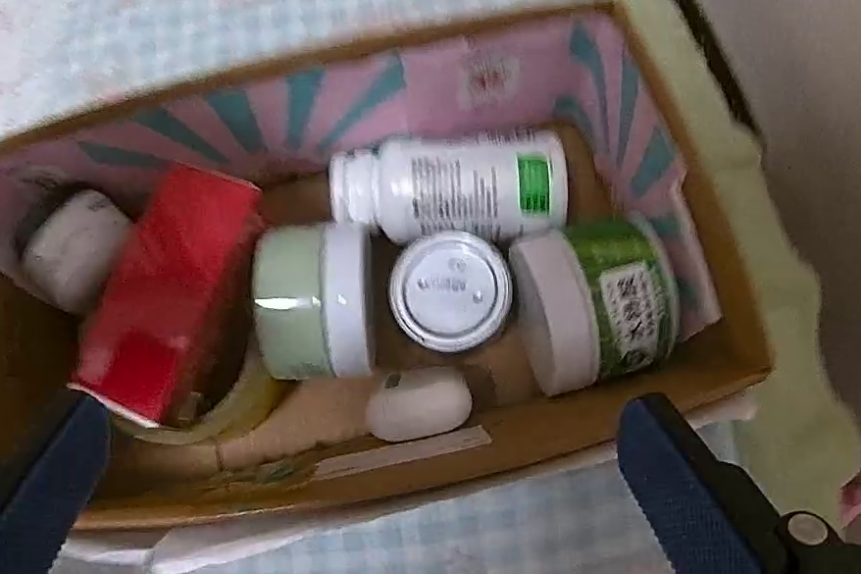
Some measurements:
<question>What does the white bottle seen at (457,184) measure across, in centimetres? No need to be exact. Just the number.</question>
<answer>4</answer>
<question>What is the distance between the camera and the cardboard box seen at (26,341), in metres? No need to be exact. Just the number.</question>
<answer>0.26</answer>
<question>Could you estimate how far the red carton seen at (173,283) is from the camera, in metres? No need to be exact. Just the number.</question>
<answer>0.22</answer>
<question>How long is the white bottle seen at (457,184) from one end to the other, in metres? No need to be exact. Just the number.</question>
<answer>0.11</answer>
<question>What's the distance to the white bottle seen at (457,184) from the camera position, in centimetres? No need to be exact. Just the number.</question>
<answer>26</answer>
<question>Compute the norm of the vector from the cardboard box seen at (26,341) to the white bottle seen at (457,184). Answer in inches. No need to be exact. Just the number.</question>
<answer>9</answer>
